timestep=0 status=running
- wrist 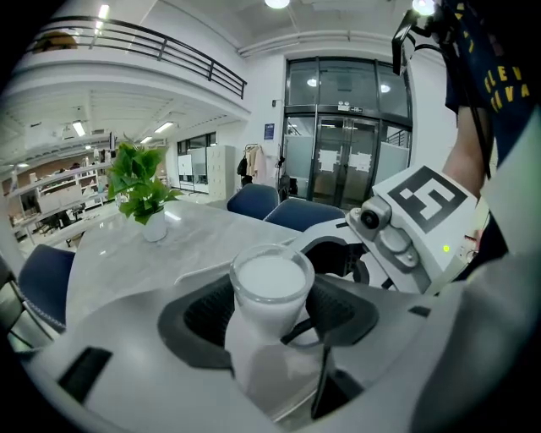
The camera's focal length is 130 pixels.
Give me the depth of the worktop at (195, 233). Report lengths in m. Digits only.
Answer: 0.41
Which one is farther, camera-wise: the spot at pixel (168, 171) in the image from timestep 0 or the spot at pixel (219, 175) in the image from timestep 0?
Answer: spot at pixel (168, 171) in the image from timestep 0
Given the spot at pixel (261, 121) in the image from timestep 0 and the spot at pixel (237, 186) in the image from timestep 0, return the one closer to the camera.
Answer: spot at pixel (261, 121) in the image from timestep 0
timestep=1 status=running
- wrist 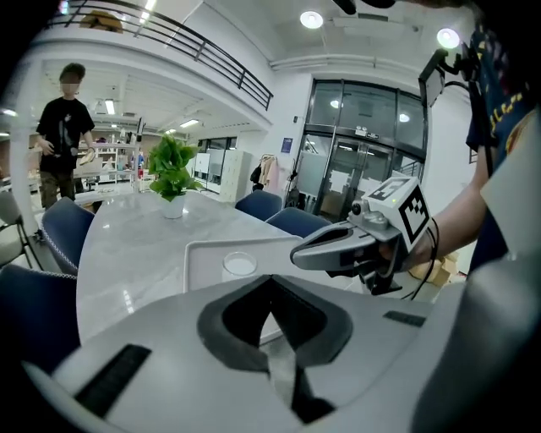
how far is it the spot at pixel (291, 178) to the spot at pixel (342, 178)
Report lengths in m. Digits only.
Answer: 1.47
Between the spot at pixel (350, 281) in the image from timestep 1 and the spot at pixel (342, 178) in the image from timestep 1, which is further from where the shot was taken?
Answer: spot at pixel (342, 178) in the image from timestep 1
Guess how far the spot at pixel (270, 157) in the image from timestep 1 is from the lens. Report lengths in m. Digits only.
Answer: 3.39
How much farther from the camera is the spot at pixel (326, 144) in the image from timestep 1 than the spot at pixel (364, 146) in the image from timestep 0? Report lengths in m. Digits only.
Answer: 0.60
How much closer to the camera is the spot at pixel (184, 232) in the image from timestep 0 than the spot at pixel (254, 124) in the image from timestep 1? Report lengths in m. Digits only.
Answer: 2.98
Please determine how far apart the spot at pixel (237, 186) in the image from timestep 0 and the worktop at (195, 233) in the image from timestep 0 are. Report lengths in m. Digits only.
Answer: 4.06
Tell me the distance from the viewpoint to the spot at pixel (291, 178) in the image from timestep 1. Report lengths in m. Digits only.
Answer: 3.19
